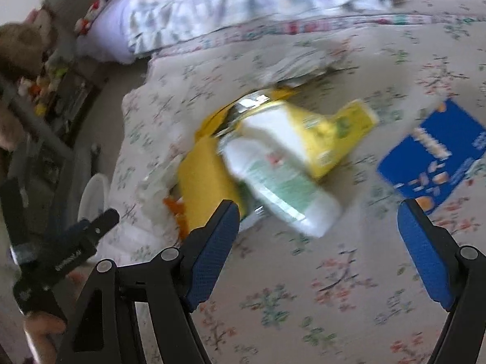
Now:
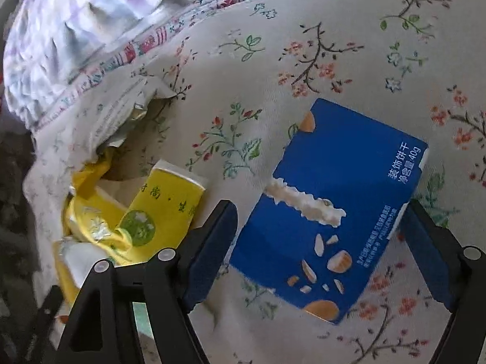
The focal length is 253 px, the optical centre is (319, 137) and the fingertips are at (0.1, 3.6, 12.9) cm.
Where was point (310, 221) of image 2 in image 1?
[430, 154]
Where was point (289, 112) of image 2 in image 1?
[421, 101]
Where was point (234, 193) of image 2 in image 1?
[385, 135]
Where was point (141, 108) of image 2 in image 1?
[321, 69]
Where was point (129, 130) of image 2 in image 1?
[307, 79]
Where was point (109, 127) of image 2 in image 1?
[291, 72]
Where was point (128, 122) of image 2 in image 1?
[310, 74]
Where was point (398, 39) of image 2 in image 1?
out of view
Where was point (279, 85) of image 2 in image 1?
[417, 85]
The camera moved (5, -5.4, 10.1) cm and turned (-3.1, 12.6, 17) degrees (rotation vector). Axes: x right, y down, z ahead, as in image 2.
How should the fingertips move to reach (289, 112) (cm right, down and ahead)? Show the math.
Match in image 1: (421, 101)
Lens distortion: too large to triangulate
Depth by eye ≈ 14.6 cm
Right of the camera = (x - centre x) × depth / focal length = (289 - 319) × 14.6 / 253 = -1.7 cm
Down from the camera = (y - centre y) × depth / focal length = (112 - 137) × 14.6 / 253 = -1.4 cm
Offset = (right, down, depth) - fingertips = (-1.7, -1.4, 14.6) - (0.1, 3.6, 12.9) = (-1.8, -5.0, 1.7) cm
Between the fingers? no
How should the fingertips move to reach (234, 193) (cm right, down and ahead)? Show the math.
Match in image 1: (385, 135)
Lens distortion: small
Corrected for the turn = (385, 135) rotated by (3.1, -12.6, -17) degrees = (323, 111)
Disparity in x = 323 - 234 = 89 px
Pixels from centre = 323 - 319 = 4 px
Depth = (focal length × move right - pixels from centre × move ahead) / disparity = (253 × 5 - 4 × 10.1) / 89 = (1265 - 40.4) / 89 = 1224.6 / 89 = 13.8 cm
Right of the camera ≈ -4.9 cm
Down from the camera ≈ 3.2 cm
Offset = (right, down, depth) - fingertips = (-4.9, 3.2, 13.8) - (0.1, 3.6, 12.9) = (-5.0, -0.4, 0.9) cm
Between the fingers? maybe
